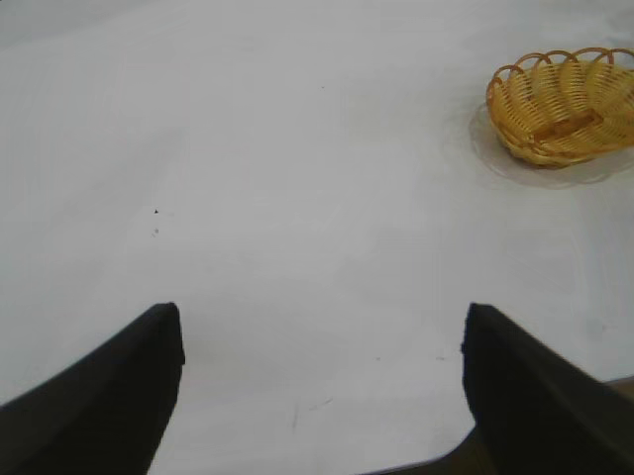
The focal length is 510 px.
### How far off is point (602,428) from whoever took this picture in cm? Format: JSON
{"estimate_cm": 7.2}

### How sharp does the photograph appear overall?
Slightly soft and blurry.

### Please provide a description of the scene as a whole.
A pale, mostly empty tabletop with a few small dark specks fills most of the view. A yellowish-brown woven basket sits near the upper right, partly cut off by the edge of the photograph. Two dark, blurred gripper fingers protrude into the lower part of the view, and a brown area is visible beyond the table's edge at the lower right.

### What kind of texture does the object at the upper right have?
A woven, wicker-like texture.

